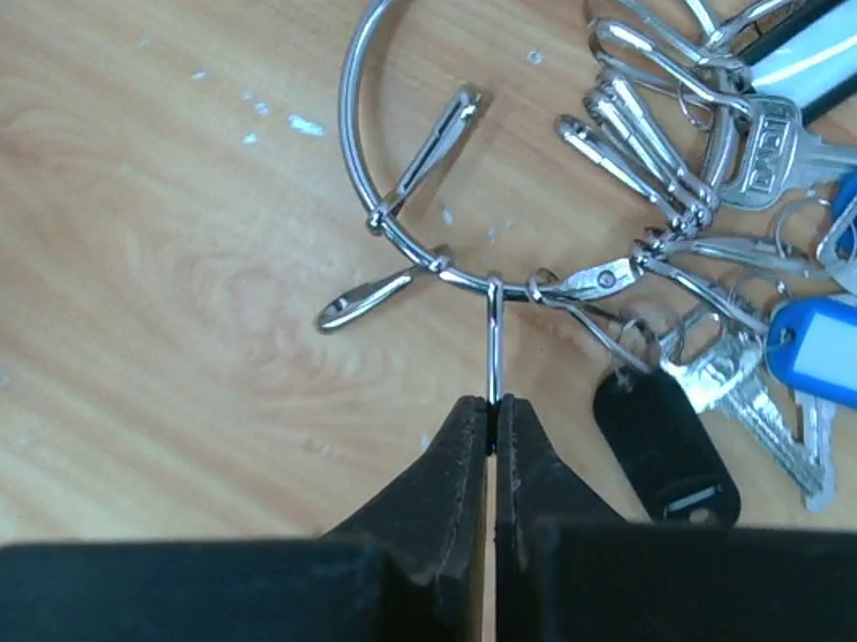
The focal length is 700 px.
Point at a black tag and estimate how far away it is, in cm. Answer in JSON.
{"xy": [657, 439], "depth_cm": 15.7}
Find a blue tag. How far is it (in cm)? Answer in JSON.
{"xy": [852, 358], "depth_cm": 15.7}
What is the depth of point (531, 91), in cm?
15.6
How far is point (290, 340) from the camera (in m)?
0.167
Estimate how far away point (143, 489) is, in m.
0.174
